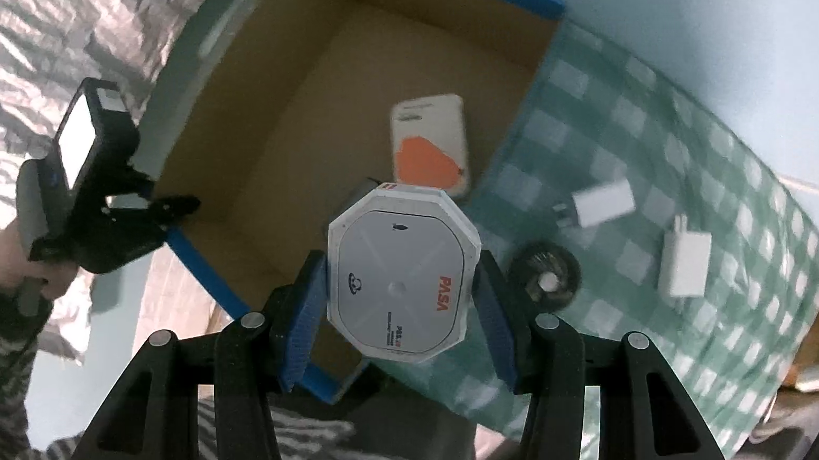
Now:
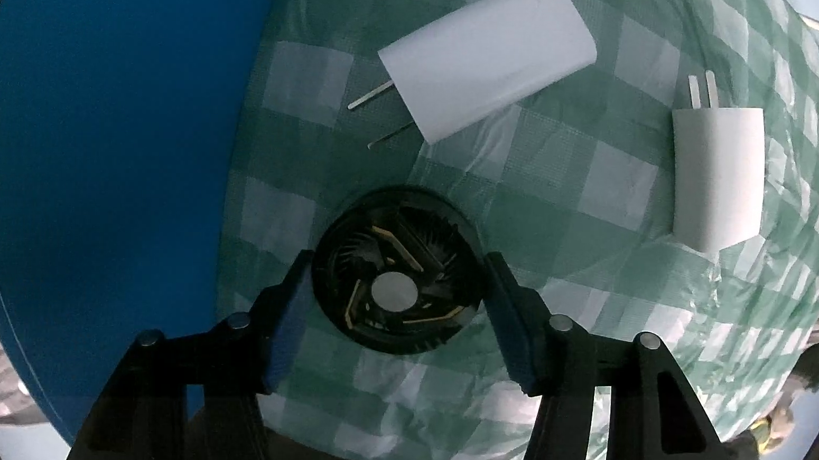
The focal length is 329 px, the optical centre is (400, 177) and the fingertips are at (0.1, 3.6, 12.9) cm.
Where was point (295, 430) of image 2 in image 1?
[429, 381]
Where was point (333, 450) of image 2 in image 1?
[448, 399]
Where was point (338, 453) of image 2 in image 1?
[450, 402]
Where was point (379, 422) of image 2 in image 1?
[492, 376]
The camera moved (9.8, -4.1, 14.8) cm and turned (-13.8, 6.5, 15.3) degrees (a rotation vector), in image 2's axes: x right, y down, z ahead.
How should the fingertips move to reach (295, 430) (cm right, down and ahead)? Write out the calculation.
Match in image 1: (429, 381)
Lens distortion: too large to triangulate
Estimated depth ≈ 14.9 cm
Right of the camera ≈ -6.5 cm
Down from the camera ≈ 15.5 cm
Offset = (right, down, depth) - fingertips = (-6.5, 15.5, 14.9) - (0.1, 3.6, 12.9) = (-6.6, 11.9, 2.0) cm
Would closing now pinch that exact spot? no
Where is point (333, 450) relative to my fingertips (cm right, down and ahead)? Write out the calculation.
Match in image 1: (448, 399)
Lens distortion: too large to triangulate
Estimated depth ≈ 14.7 cm
Right of the camera ≈ -4.2 cm
Down from the camera ≈ 16.8 cm
Offset = (right, down, depth) - fingertips = (-4.2, 16.8, 14.7) - (0.1, 3.6, 12.9) = (-4.3, 13.2, 1.8) cm
Would closing now pinch that exact spot? no
